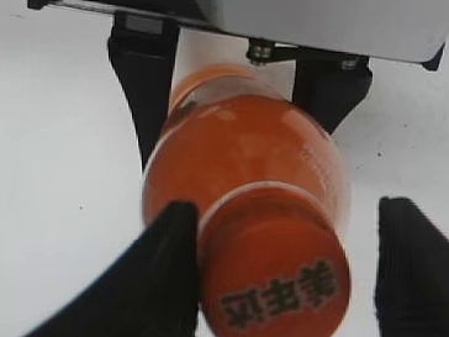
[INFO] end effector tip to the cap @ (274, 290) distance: 1.2cm.
